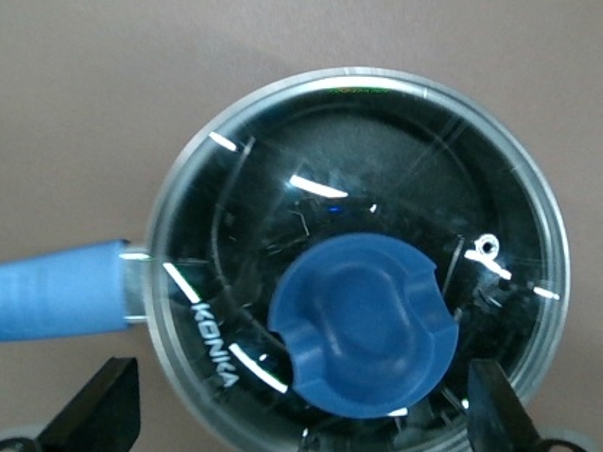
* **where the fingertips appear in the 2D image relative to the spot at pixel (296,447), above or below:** above
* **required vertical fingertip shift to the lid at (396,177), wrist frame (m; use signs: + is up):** 0.04
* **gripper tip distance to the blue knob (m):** 0.03
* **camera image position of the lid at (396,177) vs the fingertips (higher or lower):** higher
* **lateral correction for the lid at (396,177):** right
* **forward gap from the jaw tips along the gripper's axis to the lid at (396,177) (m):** 0.12
